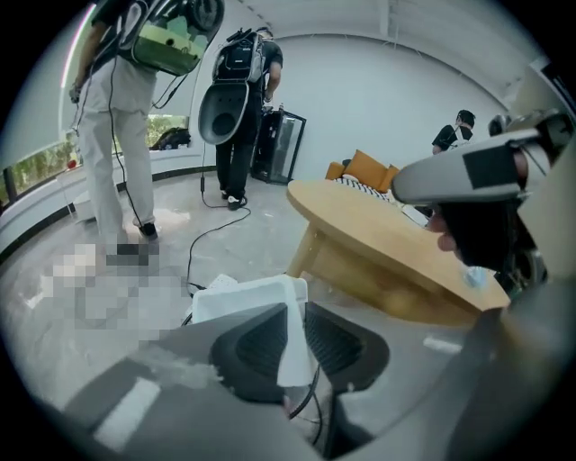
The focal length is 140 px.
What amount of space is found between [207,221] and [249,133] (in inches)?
28.69

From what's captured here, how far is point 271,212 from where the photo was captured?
3.767ft

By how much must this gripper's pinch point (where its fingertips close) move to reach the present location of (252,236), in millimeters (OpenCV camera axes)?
(-260, -43, 693)

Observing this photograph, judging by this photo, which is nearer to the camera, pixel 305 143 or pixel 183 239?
pixel 183 239

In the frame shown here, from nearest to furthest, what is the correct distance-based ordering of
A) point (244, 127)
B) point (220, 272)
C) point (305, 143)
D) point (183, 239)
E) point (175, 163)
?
point (220, 272)
point (183, 239)
point (244, 127)
point (175, 163)
point (305, 143)

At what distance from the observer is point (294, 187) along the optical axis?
26.4 cm

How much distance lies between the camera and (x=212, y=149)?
1.74 meters

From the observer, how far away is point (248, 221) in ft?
3.04

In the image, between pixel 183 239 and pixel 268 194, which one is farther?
pixel 268 194

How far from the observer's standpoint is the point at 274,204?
1.29 meters

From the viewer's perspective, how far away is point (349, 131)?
1.50m

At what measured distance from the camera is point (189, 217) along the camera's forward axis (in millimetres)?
797

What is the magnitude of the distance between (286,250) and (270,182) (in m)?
1.47

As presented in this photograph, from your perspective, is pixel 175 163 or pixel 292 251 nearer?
pixel 292 251

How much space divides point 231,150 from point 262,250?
88.6 centimetres

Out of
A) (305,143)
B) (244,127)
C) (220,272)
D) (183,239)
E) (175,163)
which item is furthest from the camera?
(305,143)

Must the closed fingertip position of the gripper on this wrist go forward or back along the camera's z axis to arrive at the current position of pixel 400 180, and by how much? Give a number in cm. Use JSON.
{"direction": "back", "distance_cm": 3.9}

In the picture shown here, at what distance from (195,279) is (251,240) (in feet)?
1.20

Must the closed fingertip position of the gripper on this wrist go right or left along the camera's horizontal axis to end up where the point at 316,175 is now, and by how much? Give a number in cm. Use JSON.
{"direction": "right", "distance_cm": 34.0}

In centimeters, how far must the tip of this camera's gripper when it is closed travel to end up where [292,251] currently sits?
67.0

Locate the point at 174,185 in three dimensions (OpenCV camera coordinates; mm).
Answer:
(-1338, -546, 1172)

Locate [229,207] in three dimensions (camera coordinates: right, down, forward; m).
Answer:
(-0.500, -0.213, 0.989)

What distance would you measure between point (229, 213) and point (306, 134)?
1.71 m

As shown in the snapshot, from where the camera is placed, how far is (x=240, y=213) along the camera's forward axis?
3.259 ft

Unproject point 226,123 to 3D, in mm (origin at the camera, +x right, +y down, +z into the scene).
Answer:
(-452, -744, 700)

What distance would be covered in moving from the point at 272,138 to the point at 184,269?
1911 mm

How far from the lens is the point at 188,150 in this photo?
4.661ft
